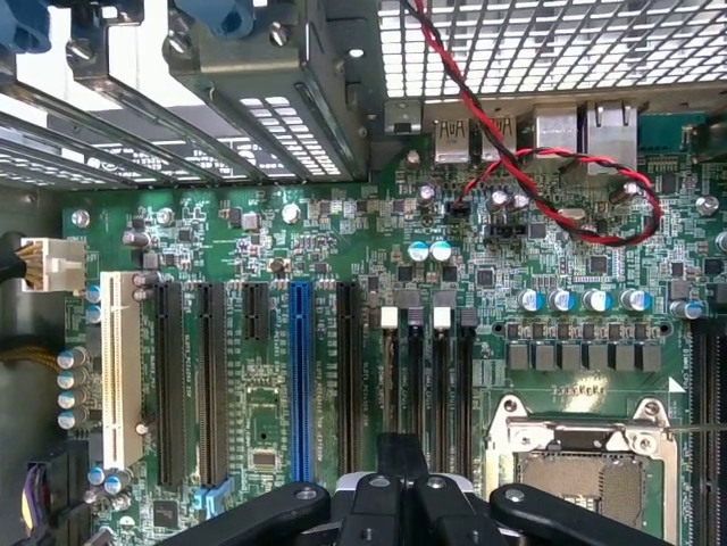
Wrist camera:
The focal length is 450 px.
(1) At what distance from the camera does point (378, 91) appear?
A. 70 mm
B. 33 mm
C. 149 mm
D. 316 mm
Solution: C
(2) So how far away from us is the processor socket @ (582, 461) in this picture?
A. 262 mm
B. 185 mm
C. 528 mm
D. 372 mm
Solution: B
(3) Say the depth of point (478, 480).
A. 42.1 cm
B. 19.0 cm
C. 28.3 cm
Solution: B
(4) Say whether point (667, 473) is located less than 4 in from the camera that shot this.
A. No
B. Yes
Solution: A
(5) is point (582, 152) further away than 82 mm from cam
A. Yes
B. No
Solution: A
